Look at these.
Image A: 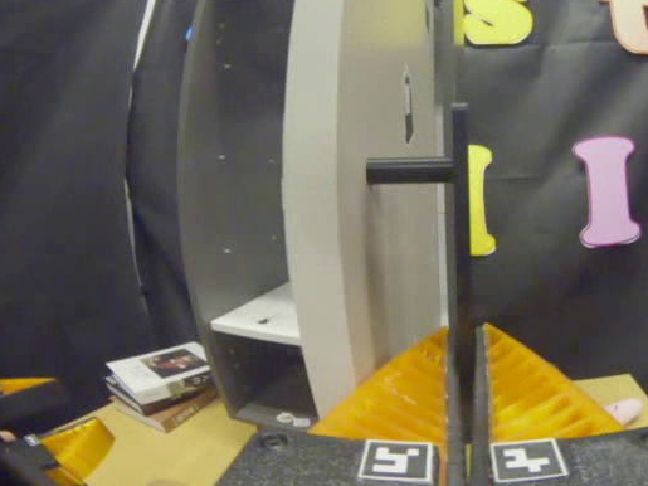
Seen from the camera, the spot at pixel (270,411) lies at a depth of 26 inches.
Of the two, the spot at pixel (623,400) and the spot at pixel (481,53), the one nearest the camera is the spot at pixel (623,400).
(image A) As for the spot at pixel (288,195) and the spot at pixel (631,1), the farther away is the spot at pixel (631,1).
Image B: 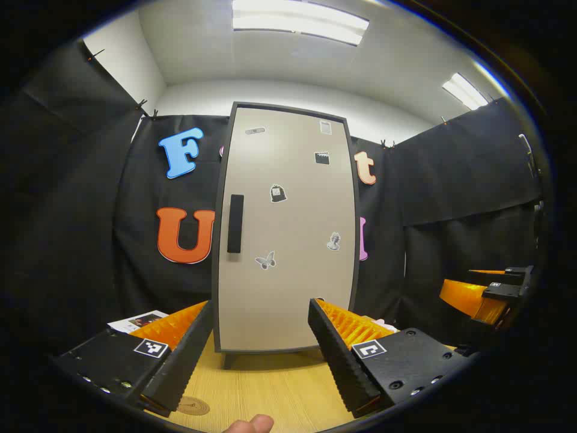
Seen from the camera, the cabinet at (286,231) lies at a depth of 18 inches.
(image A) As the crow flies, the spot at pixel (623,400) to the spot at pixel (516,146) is 30 inches.
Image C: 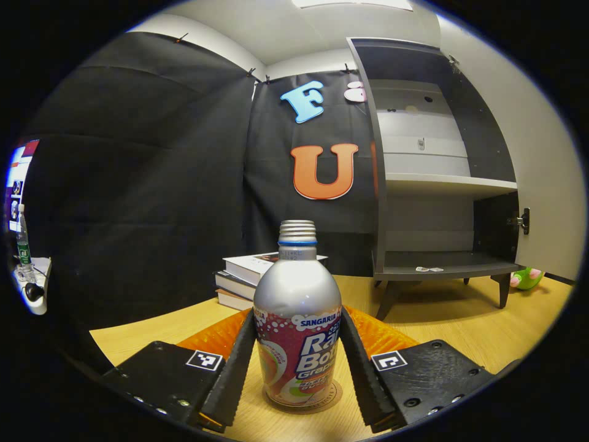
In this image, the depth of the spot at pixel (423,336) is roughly 10 inches.
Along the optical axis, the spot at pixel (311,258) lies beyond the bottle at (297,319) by 1 inch.
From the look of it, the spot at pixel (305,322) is 4 inches from the camera.
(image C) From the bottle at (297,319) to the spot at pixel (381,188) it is 12 inches.
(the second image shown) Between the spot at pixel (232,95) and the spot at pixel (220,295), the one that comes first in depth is the spot at pixel (220,295).
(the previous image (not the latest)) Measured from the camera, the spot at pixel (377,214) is 44 inches away.
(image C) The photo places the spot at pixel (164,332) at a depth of 10 inches.
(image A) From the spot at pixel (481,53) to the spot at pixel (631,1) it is 20 inches.
